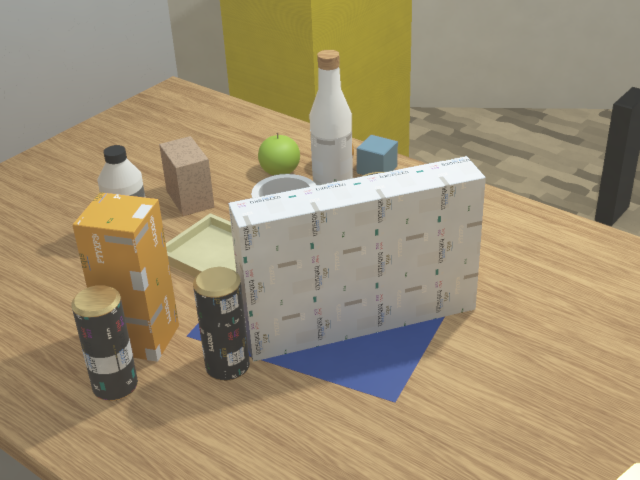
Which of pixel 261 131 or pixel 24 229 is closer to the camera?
pixel 24 229

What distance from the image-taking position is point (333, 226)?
40.78 inches

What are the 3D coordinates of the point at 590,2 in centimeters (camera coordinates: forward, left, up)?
(335.2, -97.9, 85.9)

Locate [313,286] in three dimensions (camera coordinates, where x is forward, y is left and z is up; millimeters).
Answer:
(1075, 8, -54)

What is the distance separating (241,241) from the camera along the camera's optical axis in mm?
1010

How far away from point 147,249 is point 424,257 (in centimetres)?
32.4

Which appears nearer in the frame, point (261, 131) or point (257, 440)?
point (257, 440)

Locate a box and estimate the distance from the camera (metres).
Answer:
[358,255], 1.070 metres

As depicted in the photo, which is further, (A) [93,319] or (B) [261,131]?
(B) [261,131]

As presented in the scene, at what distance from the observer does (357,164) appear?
144.6 cm

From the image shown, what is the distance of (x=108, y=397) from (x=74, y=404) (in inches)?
1.65

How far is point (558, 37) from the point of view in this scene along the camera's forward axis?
3439 mm

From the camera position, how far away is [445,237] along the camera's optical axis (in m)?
1.094

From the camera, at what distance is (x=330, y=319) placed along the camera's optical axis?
111.1 cm

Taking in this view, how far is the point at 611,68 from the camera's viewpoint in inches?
137.41

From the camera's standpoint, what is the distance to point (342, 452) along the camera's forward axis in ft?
3.254

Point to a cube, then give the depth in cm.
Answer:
(377, 155), 141.6 cm

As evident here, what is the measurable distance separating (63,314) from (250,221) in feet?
1.123

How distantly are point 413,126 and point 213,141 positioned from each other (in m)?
2.061
